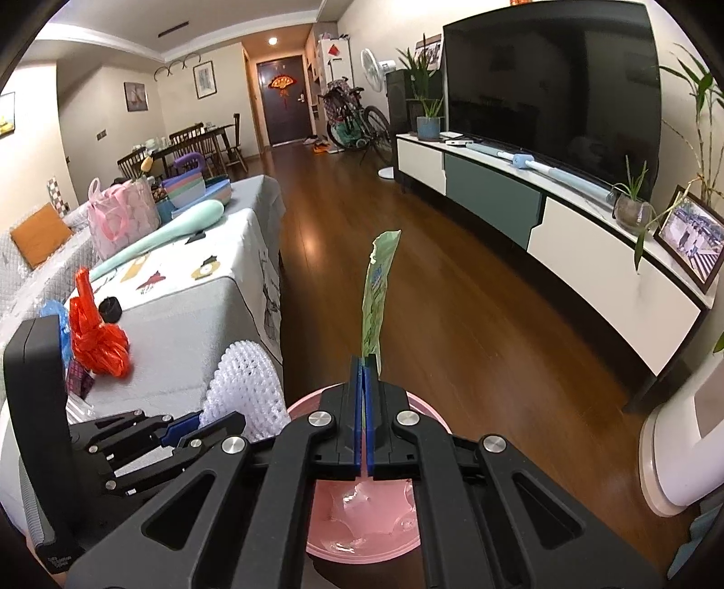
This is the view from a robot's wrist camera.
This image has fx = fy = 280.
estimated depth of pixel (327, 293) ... 104 cm.
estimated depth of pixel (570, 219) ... 58 cm.
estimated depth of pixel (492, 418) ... 58 cm.
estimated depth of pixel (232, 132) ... 337 cm.
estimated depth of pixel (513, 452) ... 6 cm.
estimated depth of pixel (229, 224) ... 56 cm.
